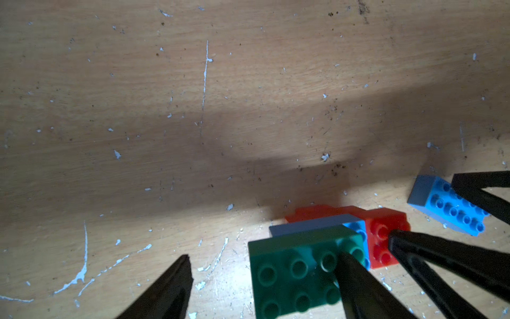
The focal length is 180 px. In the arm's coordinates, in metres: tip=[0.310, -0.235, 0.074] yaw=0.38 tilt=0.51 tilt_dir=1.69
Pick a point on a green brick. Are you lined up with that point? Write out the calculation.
Green brick: pixel (293, 261)
Spot straight below the gripper: (260, 262)
Error right in the image ≈ 0.012 m
Error up in the image ≈ 0.008 m
Image right, in the arm's axes = (cos(yaw), sin(yaw)) = (cos(0.38), sin(0.38)) = (0.929, 0.371)
Image up, in the arm's axes = (-sin(yaw), cos(yaw)) = (-0.371, 0.929)
Move = error right × image right + error up × image up = 0.012 × (0.929, 0.371) + 0.008 × (-0.371, 0.929) = (0.008, 0.012) m
New position = tip + move = (0.310, -0.235) + (0.008, 0.012) = (0.318, -0.223) m
Length of the move = √(0.008² + 0.012²) = 0.014 m
Lined up (within 0.02 m)? 0.014 < 0.02, so yes
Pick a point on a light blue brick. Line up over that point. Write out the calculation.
Light blue brick: pixel (433, 197)
Spot straight below the gripper: (260, 262)
Error right in the image ≈ 0.163 m
Error up in the image ≈ 0.020 m
Image right, in the arm's axes = (cos(yaw), sin(yaw)) = (cos(0.38), sin(0.38)) = (0.929, 0.371)
Image up, in the arm's axes = (-sin(yaw), cos(yaw)) = (-0.371, 0.929)
Move = error right × image right + error up × image up = 0.163 × (0.929, 0.371) + 0.020 × (-0.371, 0.929) = (0.144, 0.079) m
New position = tip + move = (0.310, -0.235) + (0.144, 0.079) = (0.454, -0.156) m
Length of the move = √(0.144² + 0.079²) = 0.164 m
Lined up already (within 0.02 m)? 0.164 ≥ 0.02, so no
